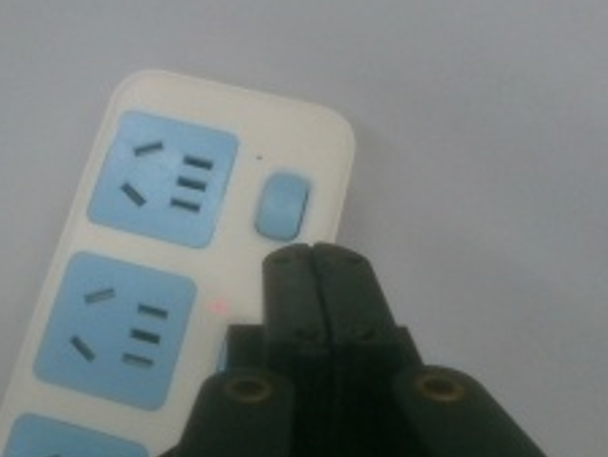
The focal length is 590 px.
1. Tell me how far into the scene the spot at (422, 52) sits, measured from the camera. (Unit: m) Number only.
0.212
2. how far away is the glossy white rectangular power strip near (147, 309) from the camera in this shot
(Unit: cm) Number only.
14.8
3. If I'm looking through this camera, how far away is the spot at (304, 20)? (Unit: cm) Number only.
21.2
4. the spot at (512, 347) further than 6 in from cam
yes
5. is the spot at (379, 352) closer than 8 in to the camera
yes
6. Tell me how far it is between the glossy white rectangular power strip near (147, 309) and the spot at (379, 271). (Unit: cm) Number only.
7.5
